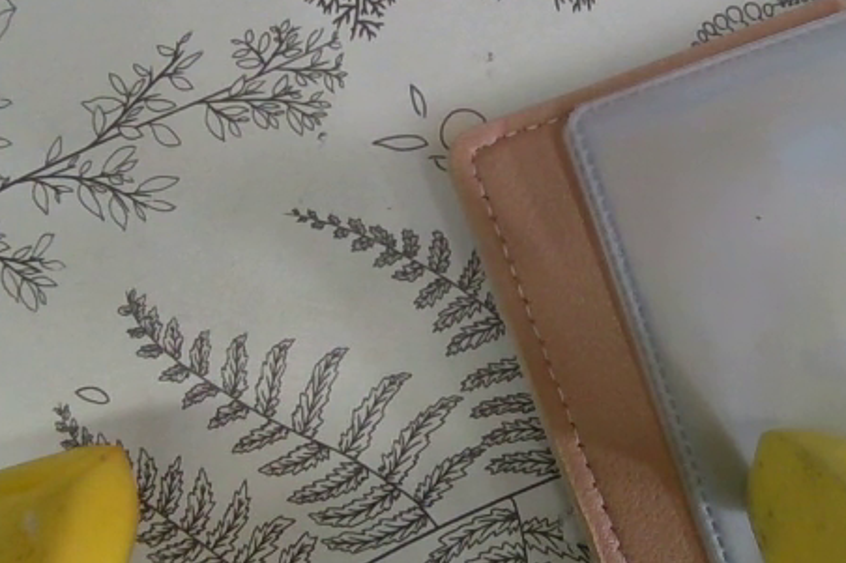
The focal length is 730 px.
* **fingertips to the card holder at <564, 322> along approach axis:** 1.6 centimeters
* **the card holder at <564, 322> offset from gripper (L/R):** Right 1.7 centimeters
